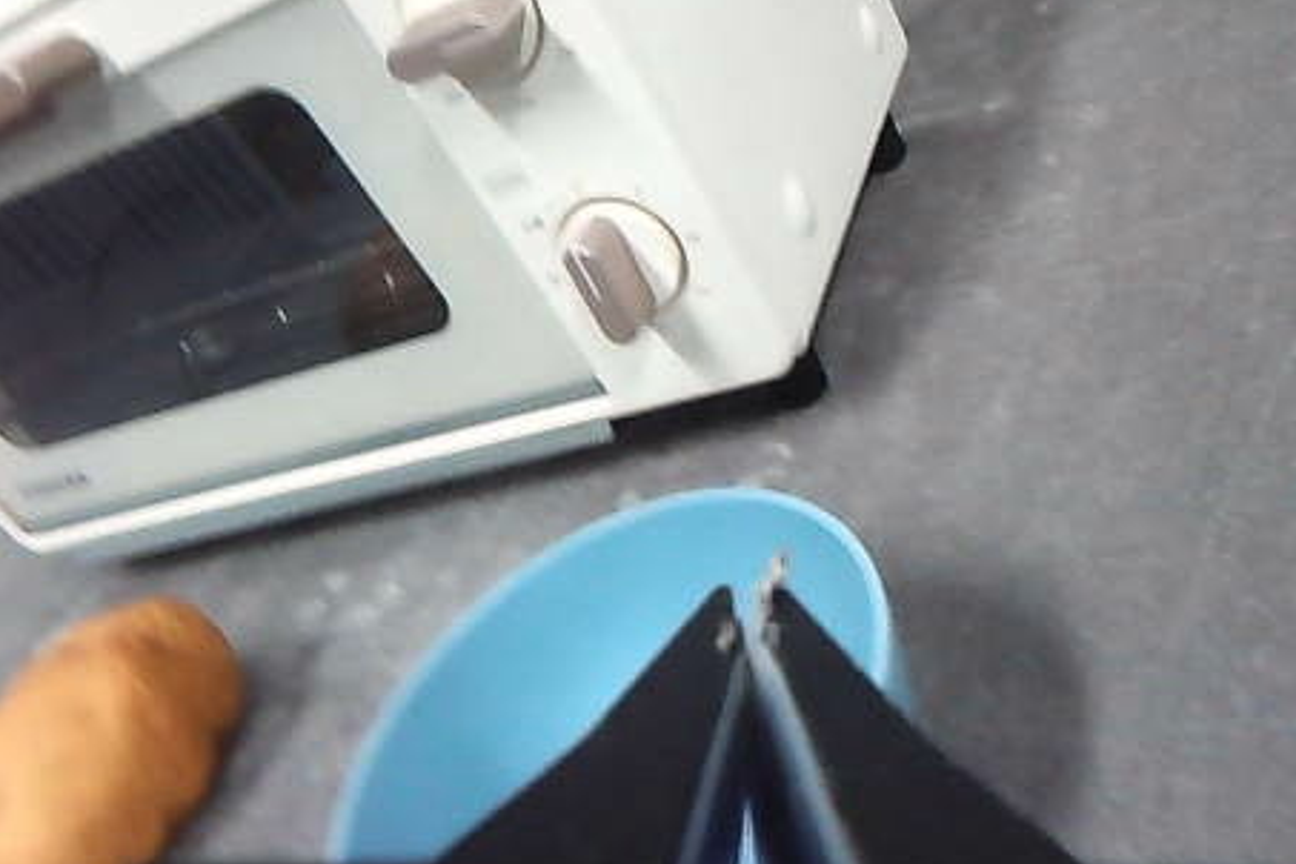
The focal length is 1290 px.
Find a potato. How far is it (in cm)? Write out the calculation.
Pixel: (92, 745)
Opposite edges: (12, 681), (175, 833)
Apparent size = sqrt((175 - 12)^2 + (833 - 681)^2) = 223 px
Physical size: about 6.5 cm
Depth = focal length * physical size / apparent size = 1290 * 6.5 / 223 = 37.6 cm
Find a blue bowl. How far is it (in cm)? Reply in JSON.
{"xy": [562, 690], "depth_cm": 30.3}
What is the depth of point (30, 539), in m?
0.532
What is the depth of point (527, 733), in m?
0.299
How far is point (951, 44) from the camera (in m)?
0.584
